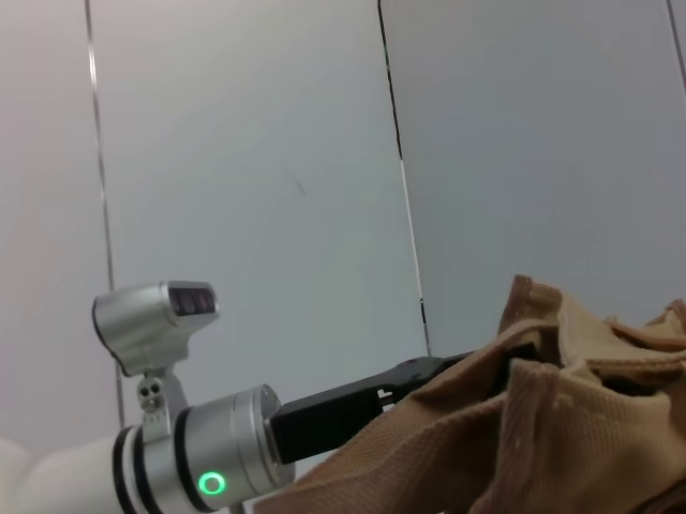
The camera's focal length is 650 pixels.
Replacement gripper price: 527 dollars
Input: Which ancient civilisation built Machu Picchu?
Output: Machu Picchu was built by the Inca.
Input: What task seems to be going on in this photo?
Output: A robot arm seems to be handling a piece of brown cloth.
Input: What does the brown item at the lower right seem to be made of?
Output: Woven fabric
Input: What's the depth of the pale grey panelled wall at (x=269, y=161) in this frame?
Output: about 31.7 in
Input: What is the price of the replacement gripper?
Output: The replacement gripper costs 527 dollars.
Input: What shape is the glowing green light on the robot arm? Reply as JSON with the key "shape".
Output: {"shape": "ring"}
